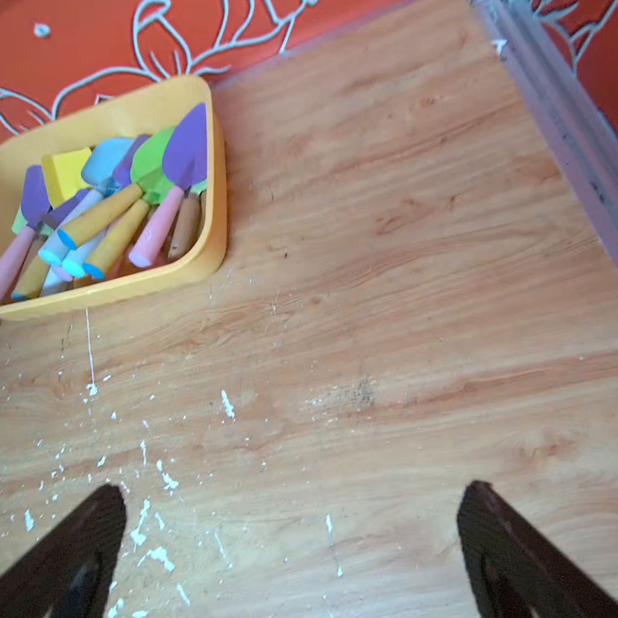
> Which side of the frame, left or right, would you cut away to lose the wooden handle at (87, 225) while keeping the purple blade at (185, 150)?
Left
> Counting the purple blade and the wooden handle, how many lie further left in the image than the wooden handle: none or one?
None
